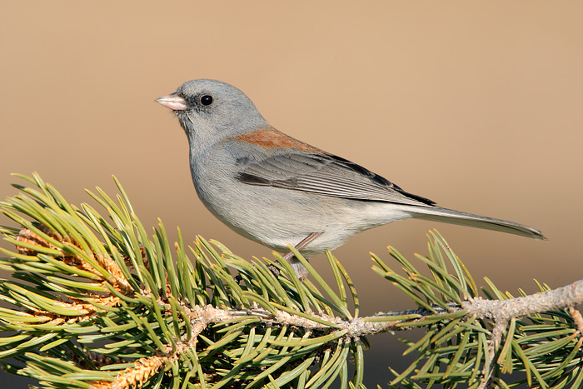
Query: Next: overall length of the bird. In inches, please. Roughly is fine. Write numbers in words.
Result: six inches
